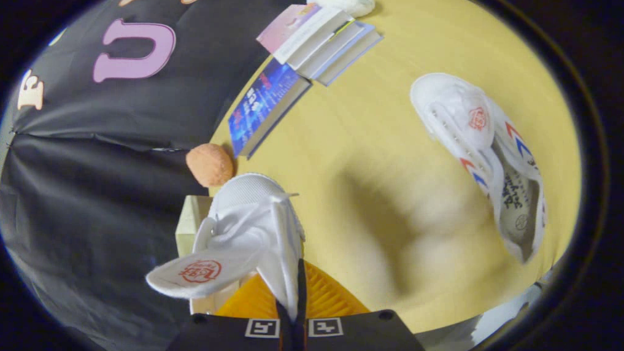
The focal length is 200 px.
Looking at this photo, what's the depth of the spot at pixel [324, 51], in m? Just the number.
0.280
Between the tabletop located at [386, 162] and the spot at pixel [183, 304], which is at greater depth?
spot at pixel [183, 304]
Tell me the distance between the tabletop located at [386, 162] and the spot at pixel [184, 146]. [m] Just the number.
0.874
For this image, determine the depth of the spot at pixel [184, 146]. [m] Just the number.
0.788
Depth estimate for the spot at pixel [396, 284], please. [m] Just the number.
0.214
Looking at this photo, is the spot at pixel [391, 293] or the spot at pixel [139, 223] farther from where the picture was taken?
spot at pixel [139, 223]
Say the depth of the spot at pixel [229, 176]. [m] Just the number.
0.514
